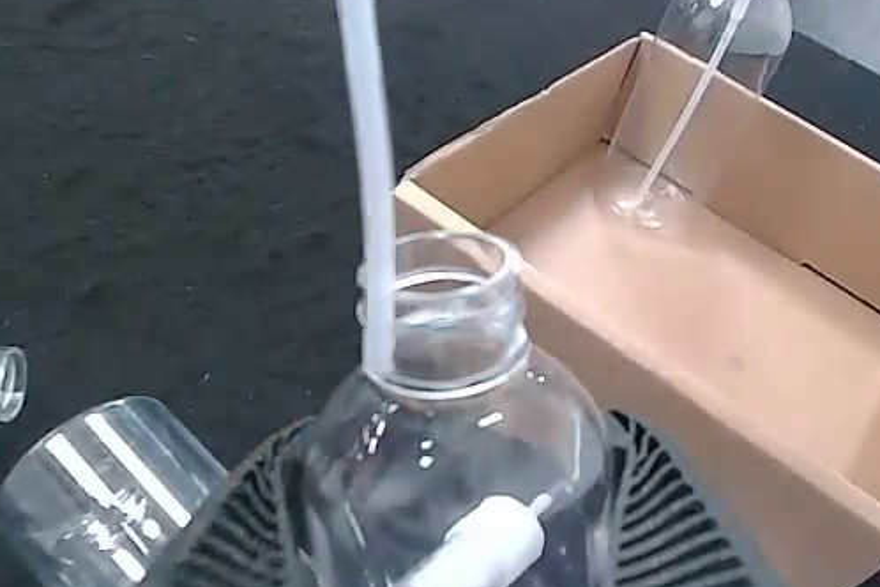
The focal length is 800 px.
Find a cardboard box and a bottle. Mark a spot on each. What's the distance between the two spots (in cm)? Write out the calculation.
Cardboard box: at (797, 336), depth ≈ 29.6 cm
Bottle: at (456, 490), depth ≈ 10.2 cm
Offset in the image plane ≈ 11.6 cm
Depth offset = 29.6 - 10.2 = 19.4 cm
Distance = √(offset in the image plane² + depth offset²) = √(11.6² + 19.4²) = 22.6 cm
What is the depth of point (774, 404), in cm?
27.2
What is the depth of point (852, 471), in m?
0.259
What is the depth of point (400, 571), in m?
0.101
